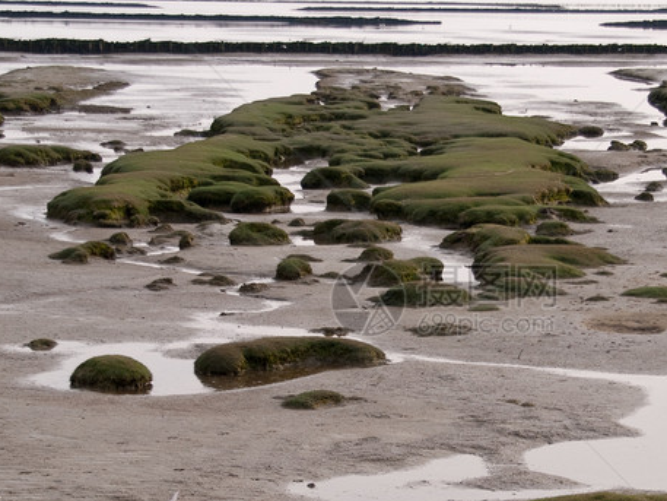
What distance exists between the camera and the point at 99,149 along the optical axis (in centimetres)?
7243

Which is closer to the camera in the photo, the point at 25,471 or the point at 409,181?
the point at 25,471

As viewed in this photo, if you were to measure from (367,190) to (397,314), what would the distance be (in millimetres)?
22275

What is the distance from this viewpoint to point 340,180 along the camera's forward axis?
193 ft

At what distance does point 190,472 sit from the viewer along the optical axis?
73.3ft

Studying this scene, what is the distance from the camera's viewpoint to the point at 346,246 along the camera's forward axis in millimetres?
44206

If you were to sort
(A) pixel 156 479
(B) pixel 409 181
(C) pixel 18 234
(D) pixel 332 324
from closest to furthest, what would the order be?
1. (A) pixel 156 479
2. (D) pixel 332 324
3. (C) pixel 18 234
4. (B) pixel 409 181

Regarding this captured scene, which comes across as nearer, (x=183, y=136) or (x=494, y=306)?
(x=494, y=306)

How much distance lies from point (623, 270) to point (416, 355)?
1175 cm

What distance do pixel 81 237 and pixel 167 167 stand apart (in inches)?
500

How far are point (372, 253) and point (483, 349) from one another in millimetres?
10989

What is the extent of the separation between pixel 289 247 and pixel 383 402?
60.0 feet

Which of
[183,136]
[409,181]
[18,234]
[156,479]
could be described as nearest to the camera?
[156,479]

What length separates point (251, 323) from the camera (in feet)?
110

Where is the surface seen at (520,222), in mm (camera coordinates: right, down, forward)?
(6378, -956, 46984)

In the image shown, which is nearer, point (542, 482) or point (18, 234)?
point (542, 482)

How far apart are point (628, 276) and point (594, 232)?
26.3 feet

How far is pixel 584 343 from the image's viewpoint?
102 ft

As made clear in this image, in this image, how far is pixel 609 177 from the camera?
62.8 meters

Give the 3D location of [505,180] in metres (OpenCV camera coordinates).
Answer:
(6.89, -2.81, 55.10)

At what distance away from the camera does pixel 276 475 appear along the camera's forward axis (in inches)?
878

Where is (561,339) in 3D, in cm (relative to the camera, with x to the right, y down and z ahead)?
(523, 204, 3146)

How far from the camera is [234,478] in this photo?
72.2 ft
